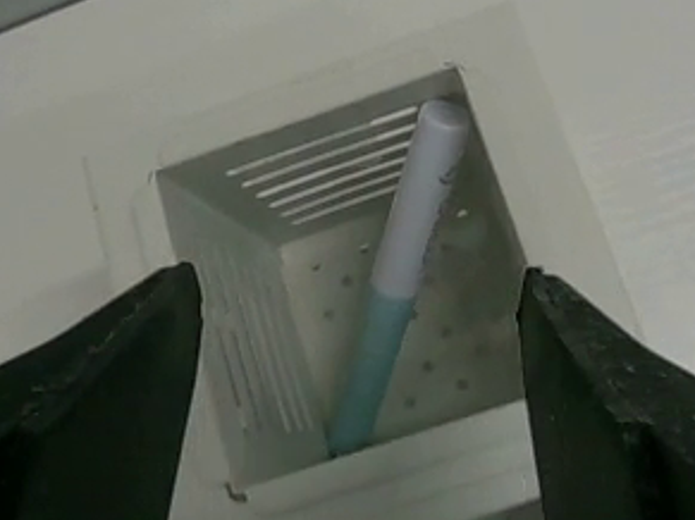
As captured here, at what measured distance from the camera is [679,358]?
308 millimetres

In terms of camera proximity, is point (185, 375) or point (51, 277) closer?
point (185, 375)

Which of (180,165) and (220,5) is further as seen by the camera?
(220,5)

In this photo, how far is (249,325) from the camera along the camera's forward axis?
255 mm

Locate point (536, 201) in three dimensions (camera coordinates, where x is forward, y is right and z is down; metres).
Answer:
(0.198, 0.040, -0.013)

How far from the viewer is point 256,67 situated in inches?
14.12

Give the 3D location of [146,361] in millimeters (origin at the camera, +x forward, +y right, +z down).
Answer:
(123, -26, 13)

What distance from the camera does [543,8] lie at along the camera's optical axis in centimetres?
33.7

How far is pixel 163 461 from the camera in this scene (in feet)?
0.438

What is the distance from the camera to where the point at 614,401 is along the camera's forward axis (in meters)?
0.090

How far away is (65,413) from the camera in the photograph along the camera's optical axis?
0.095 metres

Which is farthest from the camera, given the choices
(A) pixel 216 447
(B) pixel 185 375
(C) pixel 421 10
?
(C) pixel 421 10

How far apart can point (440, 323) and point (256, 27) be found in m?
0.140

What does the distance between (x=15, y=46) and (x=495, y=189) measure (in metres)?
0.256

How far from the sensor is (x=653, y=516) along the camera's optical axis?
7.3 cm

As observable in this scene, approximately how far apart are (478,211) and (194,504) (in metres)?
0.145

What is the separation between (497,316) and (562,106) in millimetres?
84

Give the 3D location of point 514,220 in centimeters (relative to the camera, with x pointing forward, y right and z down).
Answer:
(19.8, 3.6, -0.9)

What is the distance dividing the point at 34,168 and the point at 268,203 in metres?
0.150

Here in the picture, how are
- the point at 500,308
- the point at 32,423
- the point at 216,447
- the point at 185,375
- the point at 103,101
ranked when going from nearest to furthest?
the point at 32,423, the point at 185,375, the point at 216,447, the point at 500,308, the point at 103,101

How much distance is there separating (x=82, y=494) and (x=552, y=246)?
121 mm

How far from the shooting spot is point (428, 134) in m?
0.212
